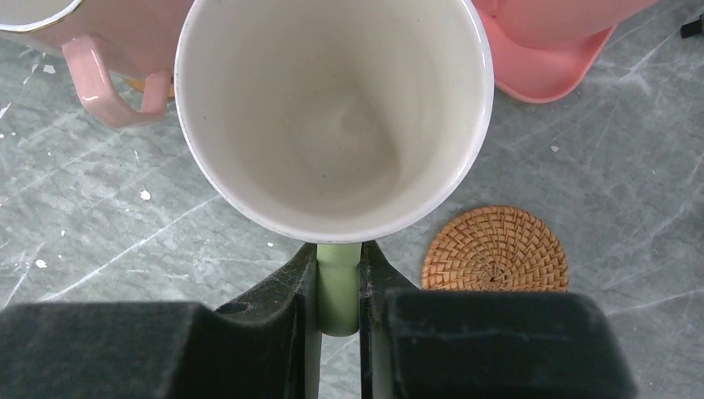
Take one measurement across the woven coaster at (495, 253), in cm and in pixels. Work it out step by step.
Real size ≈ 9.5 cm
Edge pixels: (430, 248), (561, 248)
Size in the image = 561 − 430 = 131 px
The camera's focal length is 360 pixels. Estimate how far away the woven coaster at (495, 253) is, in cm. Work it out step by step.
Depth = focal length × real size ÷ size in the image = 360 × 9.5 ÷ 131 = 26.1 cm
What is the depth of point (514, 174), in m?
0.261
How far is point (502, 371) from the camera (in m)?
0.030
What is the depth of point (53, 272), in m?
0.266
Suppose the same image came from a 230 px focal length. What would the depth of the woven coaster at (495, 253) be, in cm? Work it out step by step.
Depth = focal length × real size ÷ size in the image = 230 × 9.5 ÷ 131 = 16.7 cm
